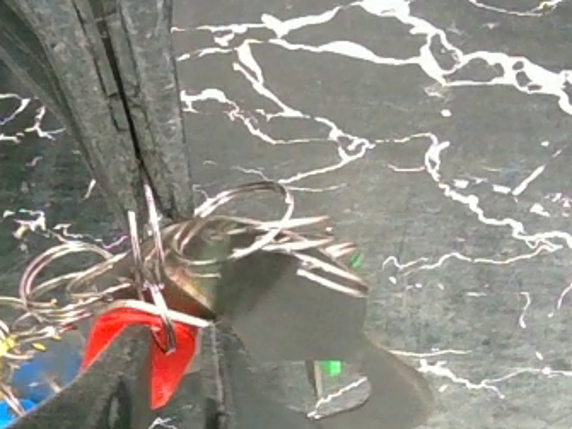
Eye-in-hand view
Give the depth of the spot at pixel (86, 417) relative to the camera. I need it in cm. -> 9.0
Depth check: is the spot at pixel (105, 60) in front of the spot at pixel (345, 387) from the camera's point of view? Yes or no? -> yes
how far away is the spot at pixel (105, 60) from the spot at pixel (466, 366)
I need it in cm. -> 18.4
Along the viewing direction, how far away is the spot at pixel (470, 308)? I need it in cm. -> 26.6
Camera distance of the spot at pixel (125, 211)? I need it in cm. -> 12.5
The spot at pixel (466, 366) — depth? I need it in cm. -> 25.6
How far off is the spot at pixel (466, 0) from whoever took this picture? I need it in cm. -> 32.8
